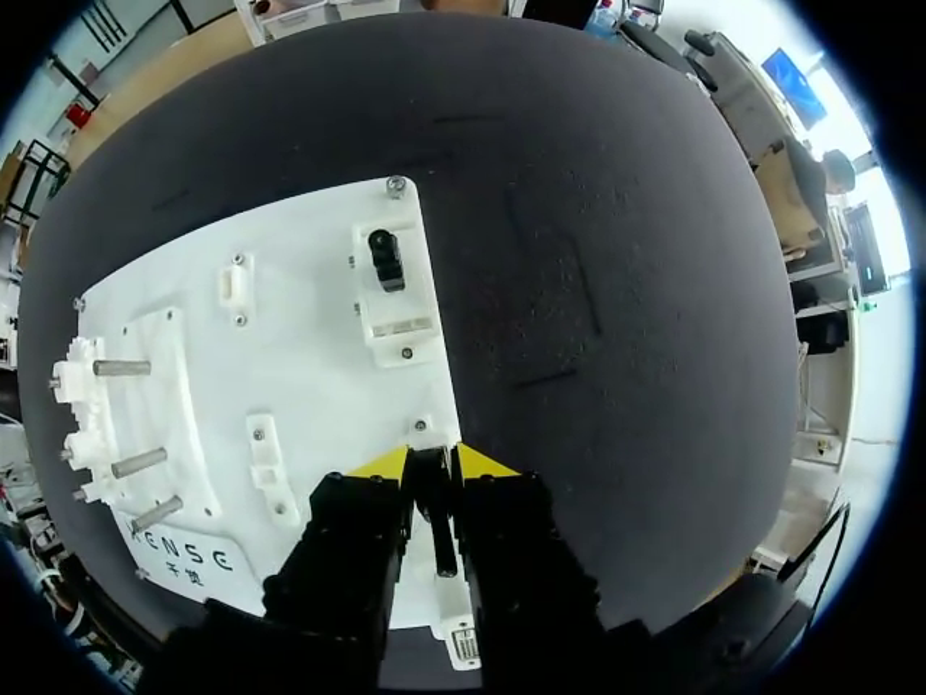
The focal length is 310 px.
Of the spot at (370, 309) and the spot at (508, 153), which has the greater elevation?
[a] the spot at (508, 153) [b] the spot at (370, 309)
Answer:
[b] the spot at (370, 309)
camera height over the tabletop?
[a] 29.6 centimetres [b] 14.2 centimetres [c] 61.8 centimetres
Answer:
[b] 14.2 centimetres
